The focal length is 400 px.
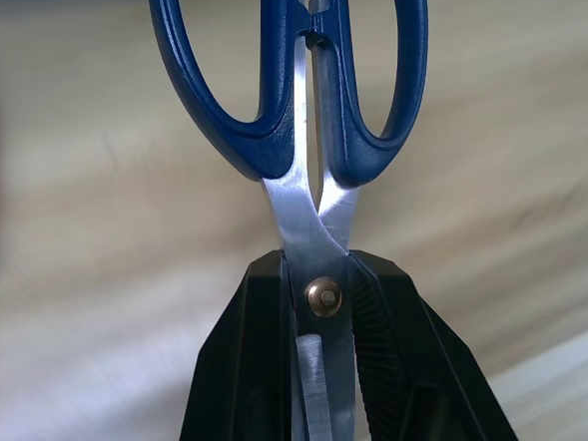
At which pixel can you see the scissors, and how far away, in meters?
[286, 76], 0.089 meters

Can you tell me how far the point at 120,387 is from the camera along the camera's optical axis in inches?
5.32

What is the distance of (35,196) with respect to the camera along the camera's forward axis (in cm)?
15.9

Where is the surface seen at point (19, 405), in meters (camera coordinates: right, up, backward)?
(-0.093, -0.063, -0.129)

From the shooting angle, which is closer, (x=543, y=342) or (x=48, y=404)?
(x=48, y=404)

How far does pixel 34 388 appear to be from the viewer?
0.431 ft

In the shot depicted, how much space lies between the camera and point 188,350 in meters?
0.143

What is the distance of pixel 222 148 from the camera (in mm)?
82

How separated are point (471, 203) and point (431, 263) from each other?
3.9 cm

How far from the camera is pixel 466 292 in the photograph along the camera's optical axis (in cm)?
16.8

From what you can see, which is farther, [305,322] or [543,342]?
[543,342]

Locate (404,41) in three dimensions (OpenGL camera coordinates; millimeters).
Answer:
(29, 47, -102)

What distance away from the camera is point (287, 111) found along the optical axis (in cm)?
8.8

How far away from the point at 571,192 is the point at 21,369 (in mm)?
251

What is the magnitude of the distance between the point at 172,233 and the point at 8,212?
0.219ft

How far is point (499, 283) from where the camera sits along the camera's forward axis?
172 mm

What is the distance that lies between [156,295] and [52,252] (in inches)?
1.76

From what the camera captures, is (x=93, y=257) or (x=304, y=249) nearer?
(x=304, y=249)
